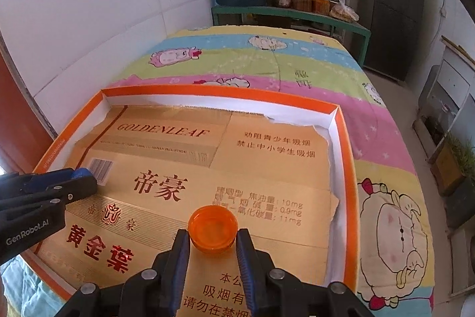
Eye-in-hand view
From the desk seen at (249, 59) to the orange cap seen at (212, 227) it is 30.8 cm.
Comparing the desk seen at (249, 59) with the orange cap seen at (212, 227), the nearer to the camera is the orange cap.
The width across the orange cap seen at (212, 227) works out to 3.0 cm.
